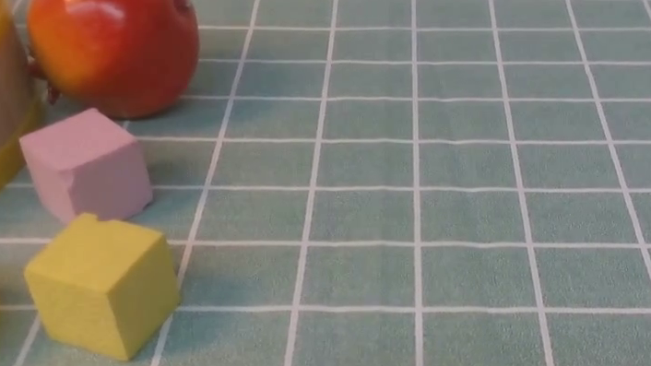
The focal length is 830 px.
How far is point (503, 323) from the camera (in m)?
0.325
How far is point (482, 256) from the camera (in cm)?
35.4
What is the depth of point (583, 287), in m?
0.340
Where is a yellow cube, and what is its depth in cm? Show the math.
Location: (100, 275)
Edges: (29, 263), (176, 306)
Size in pixels = √((176 − 29)² + (306 − 263)²) = 153 px
Real size ≈ 5.4 cm
Distance = focal length × real size ÷ size in pixels = 830 × 5.4 ÷ 153 = 29.3 cm
